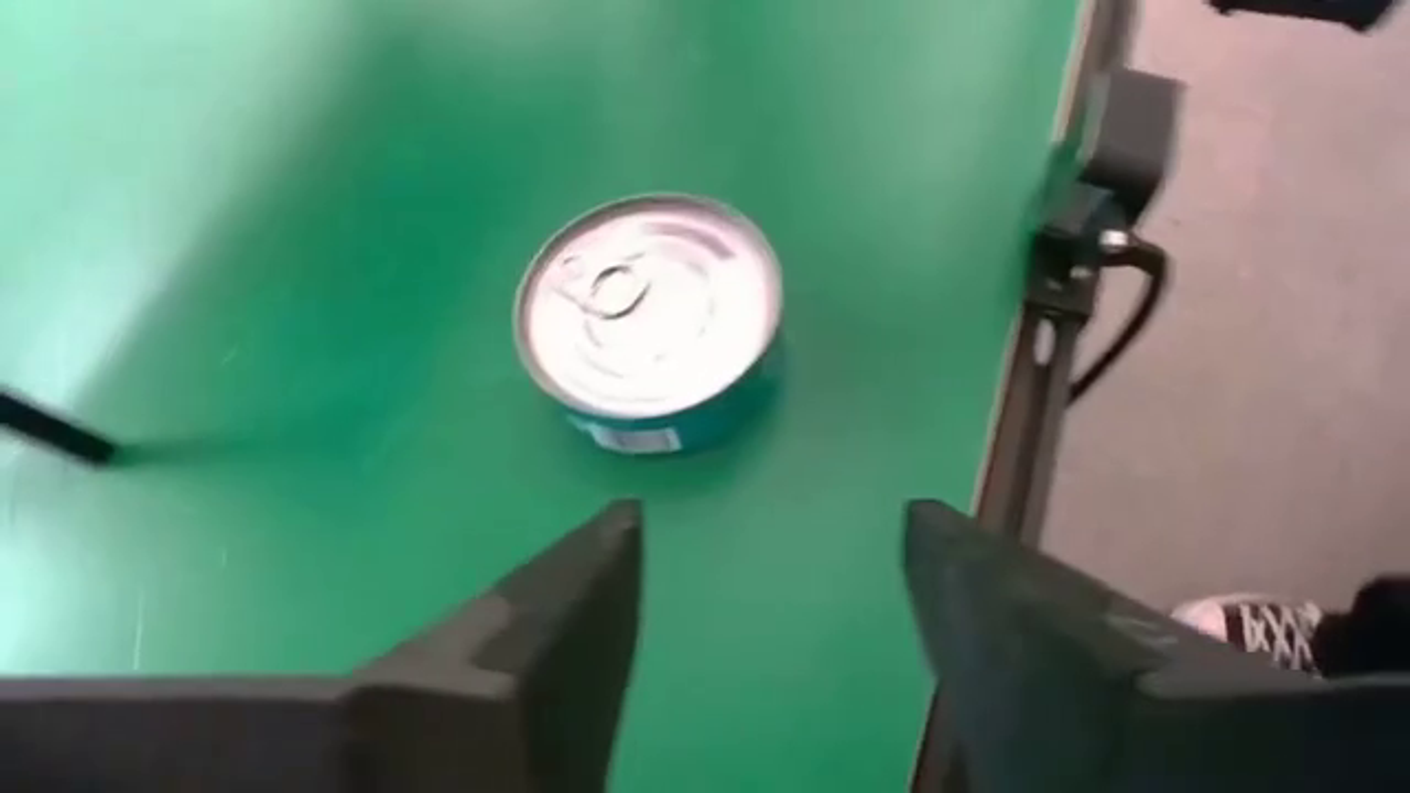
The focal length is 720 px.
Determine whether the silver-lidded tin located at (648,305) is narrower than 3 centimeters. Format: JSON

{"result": false}

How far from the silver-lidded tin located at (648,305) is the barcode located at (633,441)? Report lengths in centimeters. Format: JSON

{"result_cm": 4.3}

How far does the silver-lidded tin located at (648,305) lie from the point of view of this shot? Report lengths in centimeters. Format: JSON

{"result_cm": 21.5}

